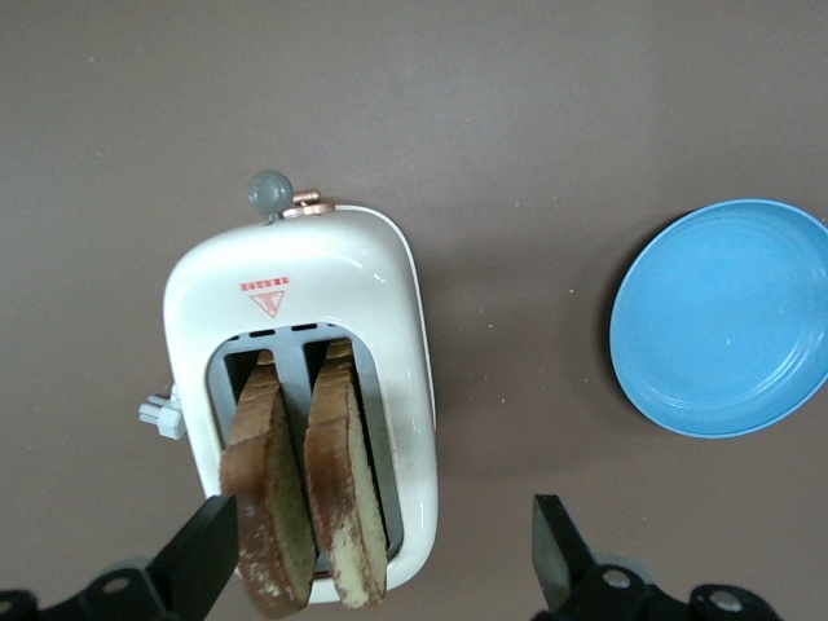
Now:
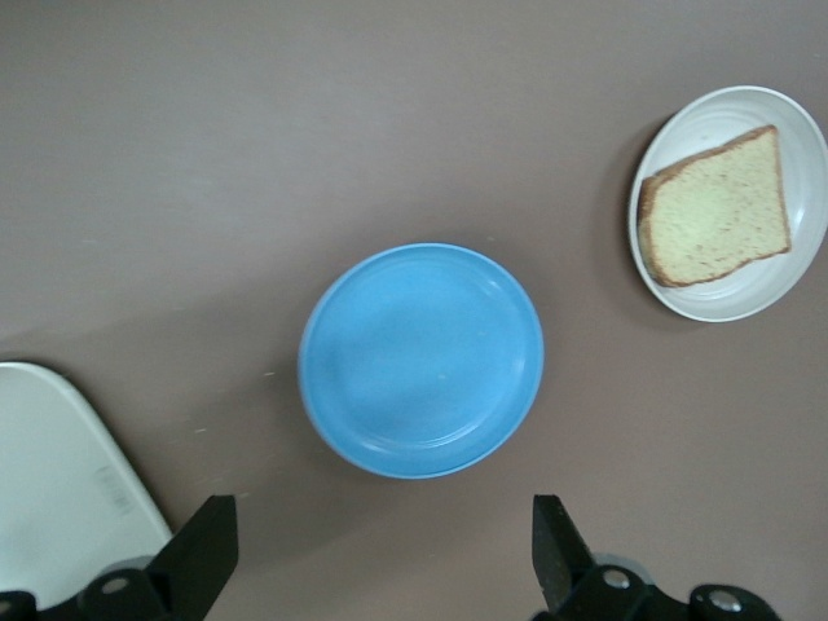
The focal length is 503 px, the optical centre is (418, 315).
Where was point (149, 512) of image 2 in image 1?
[432, 387]
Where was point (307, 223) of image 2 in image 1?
[657, 156]
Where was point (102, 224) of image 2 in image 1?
[481, 108]
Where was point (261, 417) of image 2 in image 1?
[547, 331]
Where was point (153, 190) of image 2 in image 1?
[535, 88]
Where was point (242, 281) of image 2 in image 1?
[580, 196]
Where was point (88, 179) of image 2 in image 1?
[485, 63]
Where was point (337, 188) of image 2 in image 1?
[697, 130]
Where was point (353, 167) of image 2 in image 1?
[719, 114]
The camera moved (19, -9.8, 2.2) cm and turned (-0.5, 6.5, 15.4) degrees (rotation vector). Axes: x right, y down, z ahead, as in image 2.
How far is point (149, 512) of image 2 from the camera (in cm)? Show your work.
Same point in image 1: (432, 387)
Lens distortion: small
Corrected for the turn = (432, 387) rotated by (0.5, -6.5, -15.4) degrees = (394, 384)
Parallax in x = 394 - 149 = 245 px
Pixels from centre = 394 - 418 = -24 px
Depth = (focal length × move right - pixels from centre × move ahead) / parallax = (503 × 19 - (-24) × 2.2) / 245 = (9557 - (-52.8)) / 245 = 9609.8 / 245 = 39.2 cm
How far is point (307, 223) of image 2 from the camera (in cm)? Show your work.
Same point in image 1: (657, 156)
Lens distortion: small
Corrected for the turn = (657, 156) rotated by (0.5, -6.5, -15.4) degrees = (543, 109)
Parallax in x = 543 - 307 = 236 px
Pixels from centre = 543 - 418 = 125 px
Depth = (focal length × move right - pixels from centre × move ahead) / parallax = (503 × 19 - 125 × 2.2) / 236 = (9557 - 275) / 236 = 9282 / 236 = 39.3 cm
